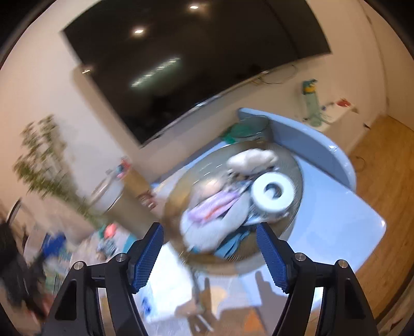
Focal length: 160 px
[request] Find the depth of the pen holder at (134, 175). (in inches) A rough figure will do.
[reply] 20 inches.
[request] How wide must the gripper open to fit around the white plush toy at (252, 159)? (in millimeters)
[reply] 44 millimeters.
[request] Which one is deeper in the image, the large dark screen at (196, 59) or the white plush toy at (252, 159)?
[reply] The large dark screen.
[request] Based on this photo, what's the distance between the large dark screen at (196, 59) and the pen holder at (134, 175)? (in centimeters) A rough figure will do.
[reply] 42 centimeters.
